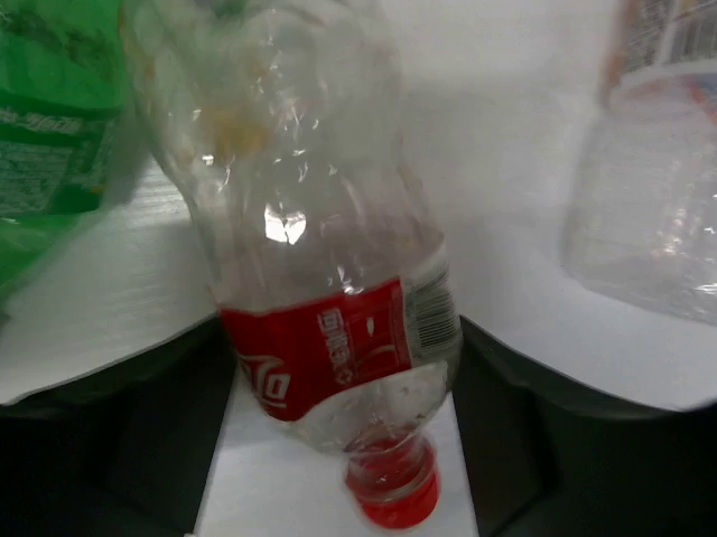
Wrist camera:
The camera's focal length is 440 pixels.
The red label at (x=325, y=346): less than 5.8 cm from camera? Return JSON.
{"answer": false}

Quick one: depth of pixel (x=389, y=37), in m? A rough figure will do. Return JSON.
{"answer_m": 0.15}

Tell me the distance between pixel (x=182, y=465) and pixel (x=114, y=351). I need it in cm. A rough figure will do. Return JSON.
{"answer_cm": 6}

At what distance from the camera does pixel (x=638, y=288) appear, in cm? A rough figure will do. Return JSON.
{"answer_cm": 19}

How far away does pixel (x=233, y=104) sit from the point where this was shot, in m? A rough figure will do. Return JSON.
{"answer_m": 0.11}

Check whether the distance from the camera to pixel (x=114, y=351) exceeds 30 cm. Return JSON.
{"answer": false}

